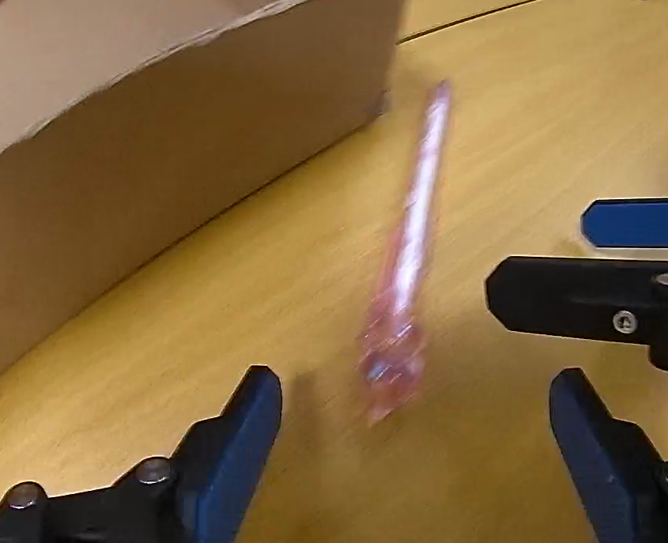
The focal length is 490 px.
how much further is the spot at <264, 161> than the spot at <654, 490> from the cam
Measure in centimeters.
10.6

Check whether the distance from the camera to the spot at <62, 464> exceeds 5 centimetres. Answer yes or no.
yes

From where this photo was taken, how far away is the spot at <14, 171> in centimeters?
8.7

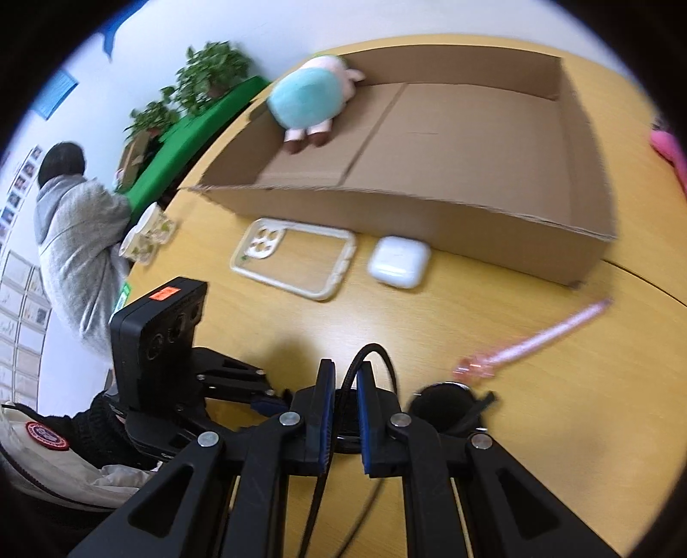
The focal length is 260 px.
how much further is the spot at <188, 374> than the spot at <423, 500> from the cam
Measure in centimeters.
13.8

Check whether the distance from the camera to the spot at <461, 184> exceeds 36 centimetres. Answer yes or no.
no

From where this photo was taken, how far away is the spot at <305, 313> in centimeters?
24.3

